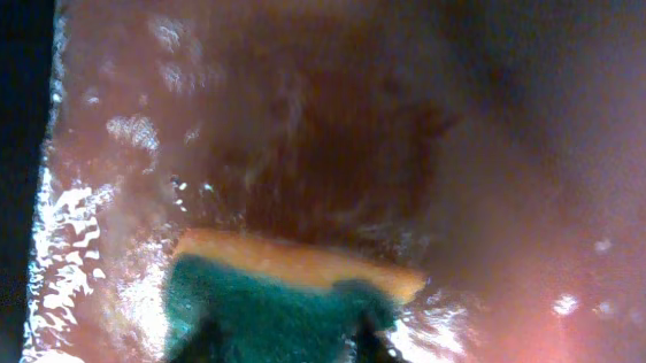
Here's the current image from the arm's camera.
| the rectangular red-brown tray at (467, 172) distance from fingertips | 6.0 cm |
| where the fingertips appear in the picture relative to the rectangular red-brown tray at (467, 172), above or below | below |
